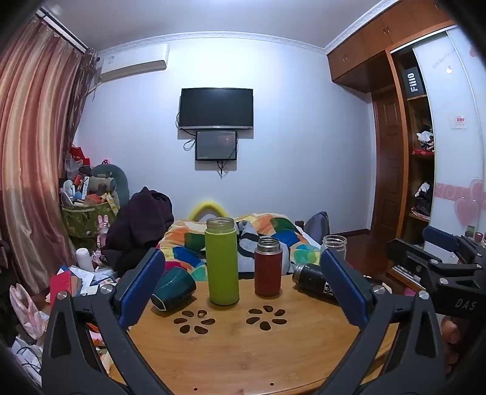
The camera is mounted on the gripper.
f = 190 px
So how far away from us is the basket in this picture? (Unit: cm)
123.9
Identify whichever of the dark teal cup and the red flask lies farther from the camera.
red flask
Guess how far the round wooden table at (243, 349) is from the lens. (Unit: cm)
21.8
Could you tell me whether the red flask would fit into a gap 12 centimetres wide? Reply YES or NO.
YES
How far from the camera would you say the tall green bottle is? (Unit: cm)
33.8
